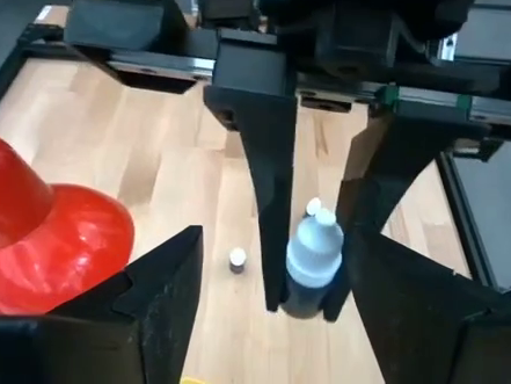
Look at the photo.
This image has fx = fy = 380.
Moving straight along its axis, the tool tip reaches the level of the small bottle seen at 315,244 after 8mm.
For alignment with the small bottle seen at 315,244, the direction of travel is right.
